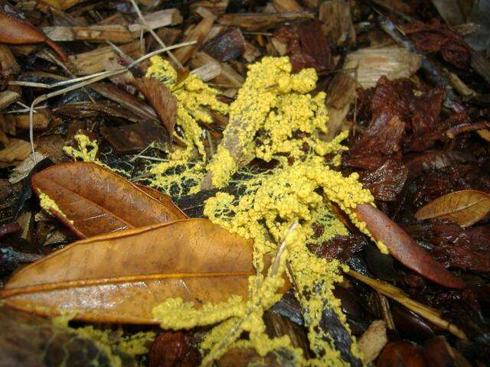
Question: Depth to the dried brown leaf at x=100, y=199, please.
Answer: 187mm

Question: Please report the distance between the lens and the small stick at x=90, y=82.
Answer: 237mm

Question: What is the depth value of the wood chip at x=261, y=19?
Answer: 274mm

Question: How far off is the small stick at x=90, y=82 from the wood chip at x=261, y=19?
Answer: 118mm

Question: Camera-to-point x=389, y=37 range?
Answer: 277mm

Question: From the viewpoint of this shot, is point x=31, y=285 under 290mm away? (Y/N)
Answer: Y

